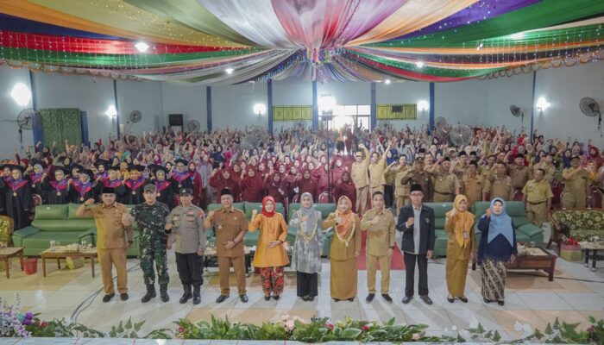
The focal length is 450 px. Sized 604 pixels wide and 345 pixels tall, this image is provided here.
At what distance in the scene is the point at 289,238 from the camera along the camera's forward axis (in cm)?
712

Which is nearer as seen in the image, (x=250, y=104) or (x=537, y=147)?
(x=537, y=147)

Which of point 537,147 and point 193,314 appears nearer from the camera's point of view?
point 193,314

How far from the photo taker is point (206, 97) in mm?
20641

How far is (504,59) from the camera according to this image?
25.9 feet

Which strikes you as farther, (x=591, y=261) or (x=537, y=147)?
(x=537, y=147)

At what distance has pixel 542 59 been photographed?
8.56m

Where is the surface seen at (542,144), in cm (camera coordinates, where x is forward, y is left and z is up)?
(1323, -710, 83)

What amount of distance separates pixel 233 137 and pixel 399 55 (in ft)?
30.3

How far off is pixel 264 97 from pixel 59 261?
14.7 meters

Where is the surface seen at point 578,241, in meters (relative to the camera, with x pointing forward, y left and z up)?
(6.73, -4.16, -1.04)

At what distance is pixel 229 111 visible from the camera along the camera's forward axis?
20672 millimetres

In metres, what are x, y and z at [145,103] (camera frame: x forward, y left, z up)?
(19.03, 6.66, 2.92)

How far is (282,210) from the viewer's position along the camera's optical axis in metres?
7.75

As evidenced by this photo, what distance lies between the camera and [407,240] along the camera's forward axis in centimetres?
543

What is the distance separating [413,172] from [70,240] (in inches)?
236

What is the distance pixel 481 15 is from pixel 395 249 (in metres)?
3.97

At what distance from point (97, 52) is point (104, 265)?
324 centimetres

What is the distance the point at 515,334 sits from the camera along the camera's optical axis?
15.0ft

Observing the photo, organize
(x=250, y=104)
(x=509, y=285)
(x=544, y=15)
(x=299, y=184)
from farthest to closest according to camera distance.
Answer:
(x=250, y=104) → (x=299, y=184) → (x=509, y=285) → (x=544, y=15)

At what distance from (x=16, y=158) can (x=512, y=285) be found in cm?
1061

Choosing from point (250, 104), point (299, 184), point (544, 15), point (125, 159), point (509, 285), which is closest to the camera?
point (544, 15)

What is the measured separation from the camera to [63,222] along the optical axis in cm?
761
